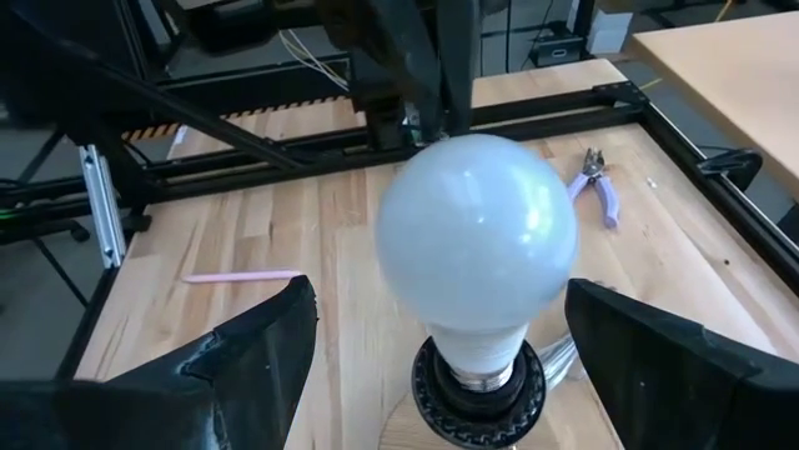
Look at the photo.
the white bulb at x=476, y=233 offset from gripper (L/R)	4 mm to the right.
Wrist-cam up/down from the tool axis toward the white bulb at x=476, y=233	Up.
